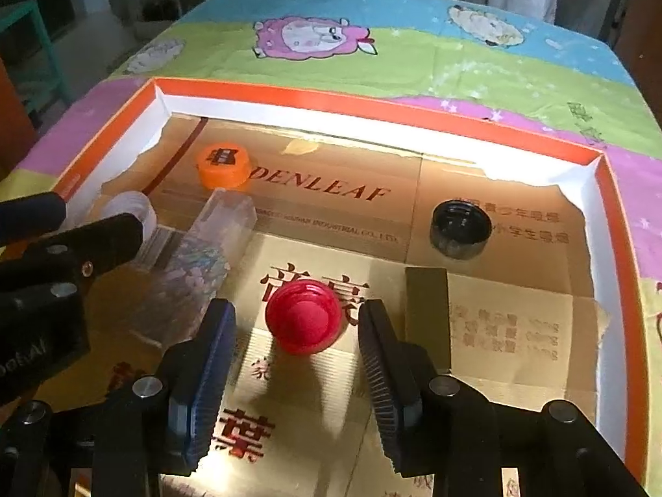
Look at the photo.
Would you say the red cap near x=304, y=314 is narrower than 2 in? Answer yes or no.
yes
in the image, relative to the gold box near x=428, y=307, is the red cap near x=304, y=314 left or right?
left
